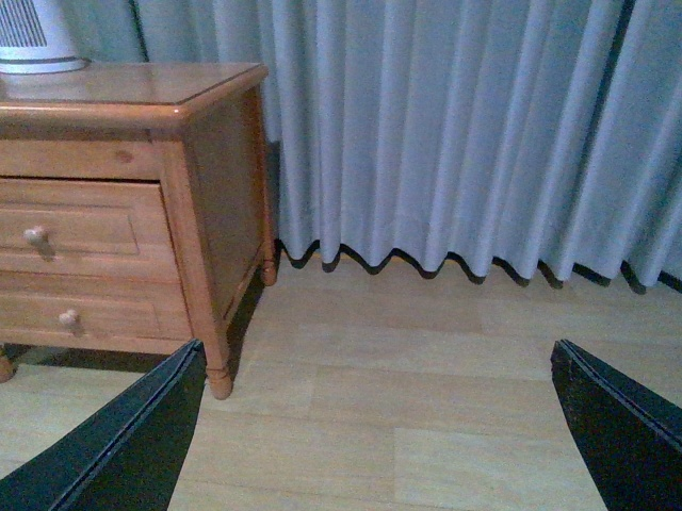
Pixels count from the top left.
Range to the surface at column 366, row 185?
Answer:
It's 38.9in away.
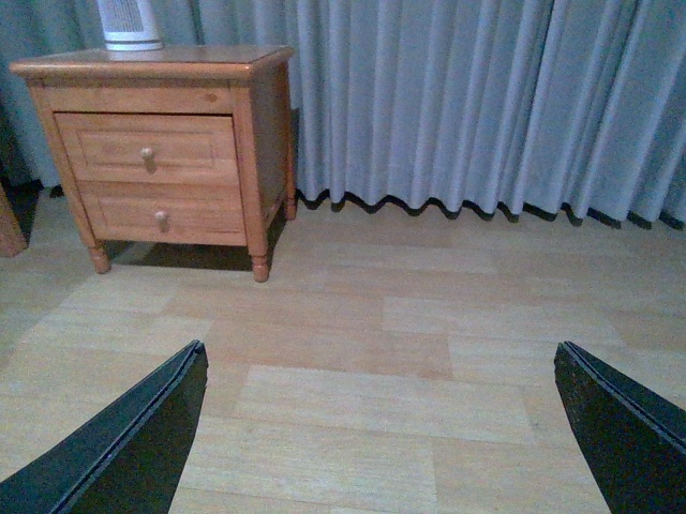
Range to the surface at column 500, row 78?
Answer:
It's 41.5in away.
